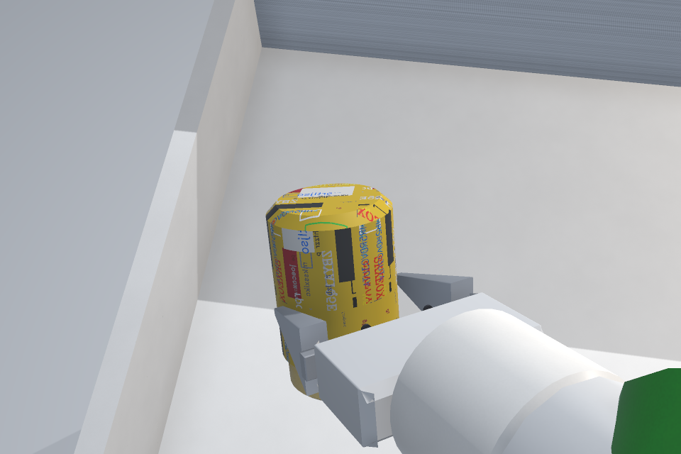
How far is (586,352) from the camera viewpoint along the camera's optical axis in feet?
2.040

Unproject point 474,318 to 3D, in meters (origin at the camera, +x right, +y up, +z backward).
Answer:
(0.052, -0.035, -0.268)

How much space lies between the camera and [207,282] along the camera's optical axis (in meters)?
0.661

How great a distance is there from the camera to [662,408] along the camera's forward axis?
181 millimetres

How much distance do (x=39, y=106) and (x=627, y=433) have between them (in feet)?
6.663

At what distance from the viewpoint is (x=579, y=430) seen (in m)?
0.205

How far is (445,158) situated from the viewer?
722mm

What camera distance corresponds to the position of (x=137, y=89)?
77.75 inches

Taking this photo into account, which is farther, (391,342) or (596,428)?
(391,342)

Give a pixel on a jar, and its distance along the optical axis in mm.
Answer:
(334, 258), 347 mm

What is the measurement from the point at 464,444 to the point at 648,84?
650 mm

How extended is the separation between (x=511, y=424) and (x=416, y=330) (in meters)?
0.095

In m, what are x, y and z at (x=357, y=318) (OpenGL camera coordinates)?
(0.009, -0.048, -0.360)

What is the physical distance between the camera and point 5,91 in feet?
6.500

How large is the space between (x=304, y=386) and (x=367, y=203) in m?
0.098

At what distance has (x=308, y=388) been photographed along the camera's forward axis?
32.3cm

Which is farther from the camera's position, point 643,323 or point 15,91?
point 15,91
